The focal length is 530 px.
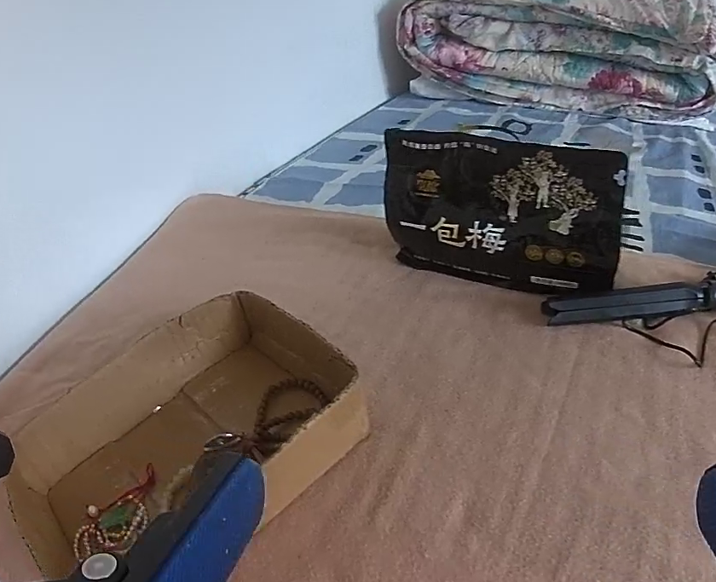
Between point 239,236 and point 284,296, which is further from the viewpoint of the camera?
point 239,236

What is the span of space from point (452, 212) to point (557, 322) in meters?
0.147

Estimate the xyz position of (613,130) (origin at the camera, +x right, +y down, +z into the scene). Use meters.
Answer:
(0.493, -0.326, 0.918)

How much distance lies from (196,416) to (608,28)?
1006 mm

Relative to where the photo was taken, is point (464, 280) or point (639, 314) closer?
point (639, 314)

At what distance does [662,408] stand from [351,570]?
0.879 feet

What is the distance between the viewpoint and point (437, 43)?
1068 mm

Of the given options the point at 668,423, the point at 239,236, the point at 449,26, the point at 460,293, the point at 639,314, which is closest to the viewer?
the point at 668,423

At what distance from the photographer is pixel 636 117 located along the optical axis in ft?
3.160

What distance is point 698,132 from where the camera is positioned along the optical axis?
902 millimetres

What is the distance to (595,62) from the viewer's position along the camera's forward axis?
955 mm

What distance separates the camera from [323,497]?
1.134ft

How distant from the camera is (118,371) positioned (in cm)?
40.0

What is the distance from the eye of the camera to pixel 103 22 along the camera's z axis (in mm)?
536

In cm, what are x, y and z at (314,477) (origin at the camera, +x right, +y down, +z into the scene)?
(-3.4, 12.9, 35.1)

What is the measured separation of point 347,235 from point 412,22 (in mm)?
683

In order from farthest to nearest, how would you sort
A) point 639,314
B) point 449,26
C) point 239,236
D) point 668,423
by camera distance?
point 449,26 > point 239,236 > point 639,314 > point 668,423

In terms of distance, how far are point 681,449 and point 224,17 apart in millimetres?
801

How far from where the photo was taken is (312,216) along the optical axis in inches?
26.41

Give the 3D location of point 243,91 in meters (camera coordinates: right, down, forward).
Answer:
(-0.197, -0.317, 0.795)

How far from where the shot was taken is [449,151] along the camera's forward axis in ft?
1.564

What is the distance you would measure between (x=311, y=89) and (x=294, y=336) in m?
0.681
